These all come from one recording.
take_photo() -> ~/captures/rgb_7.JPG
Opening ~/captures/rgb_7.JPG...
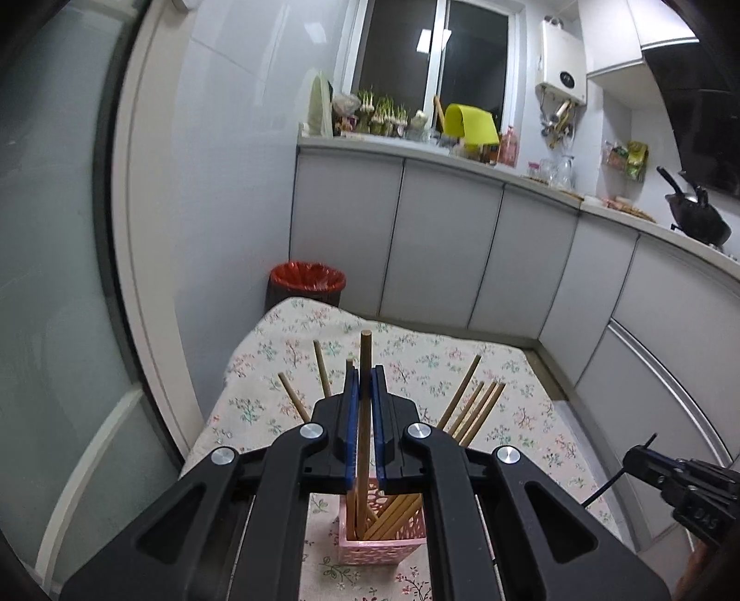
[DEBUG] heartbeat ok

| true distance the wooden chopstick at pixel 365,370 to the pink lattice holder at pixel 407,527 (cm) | 21.1 |
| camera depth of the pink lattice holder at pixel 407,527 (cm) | 21.1 |
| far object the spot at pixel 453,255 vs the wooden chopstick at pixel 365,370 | spot at pixel 453,255 |
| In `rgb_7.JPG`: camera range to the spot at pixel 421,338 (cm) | 62.8 |
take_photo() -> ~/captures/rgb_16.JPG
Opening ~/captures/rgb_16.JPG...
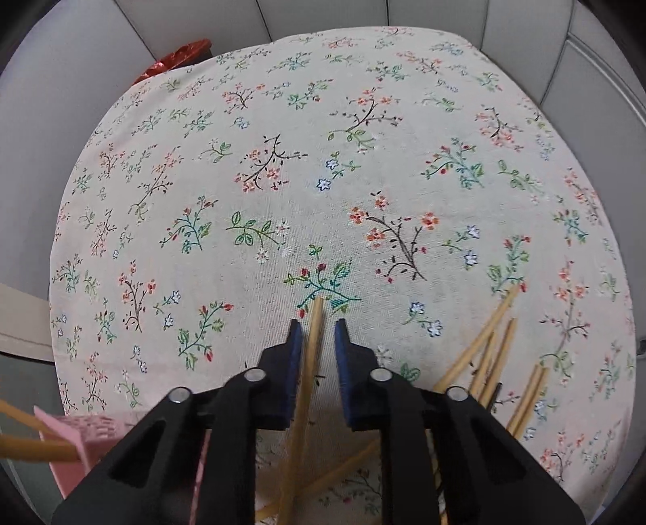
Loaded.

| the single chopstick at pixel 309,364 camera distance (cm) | 12.6 |
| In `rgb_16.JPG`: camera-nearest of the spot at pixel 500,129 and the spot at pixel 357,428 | spot at pixel 357,428 |
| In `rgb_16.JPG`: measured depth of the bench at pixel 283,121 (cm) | 18.1 |
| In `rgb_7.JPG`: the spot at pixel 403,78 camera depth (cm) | 129.0 |
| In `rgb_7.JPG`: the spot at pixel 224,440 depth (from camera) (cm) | 31.6 |
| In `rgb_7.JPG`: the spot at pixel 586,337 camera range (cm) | 85.4 |
